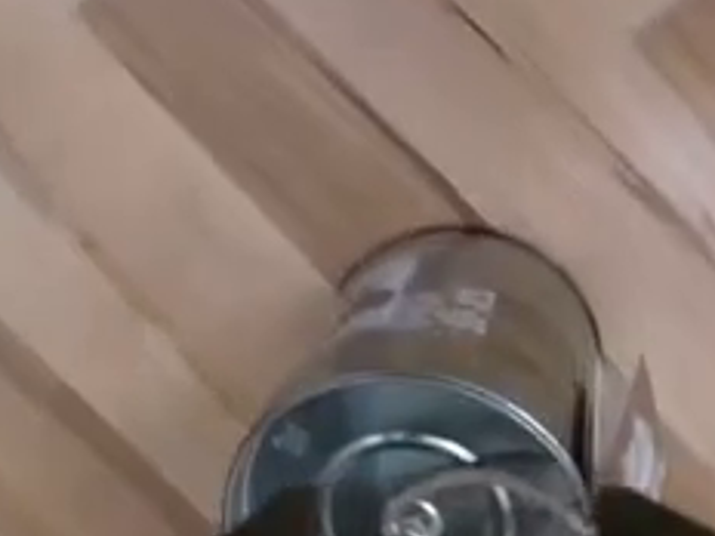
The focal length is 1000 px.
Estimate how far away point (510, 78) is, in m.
0.25
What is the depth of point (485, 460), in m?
0.19
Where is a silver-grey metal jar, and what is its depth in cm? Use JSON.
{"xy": [445, 383], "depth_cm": 18.6}
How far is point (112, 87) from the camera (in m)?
0.27
